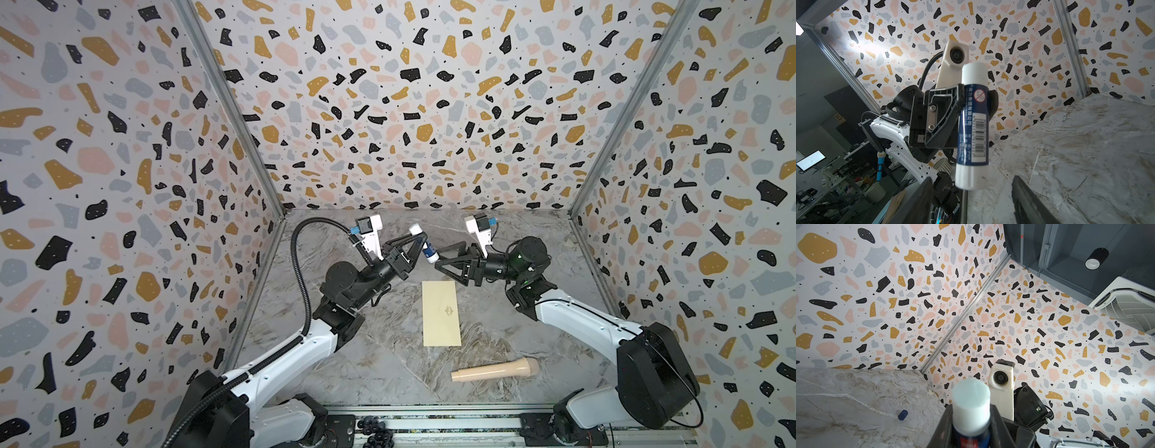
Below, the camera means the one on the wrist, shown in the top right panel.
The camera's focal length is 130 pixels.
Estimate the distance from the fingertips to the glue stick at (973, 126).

4.1cm.

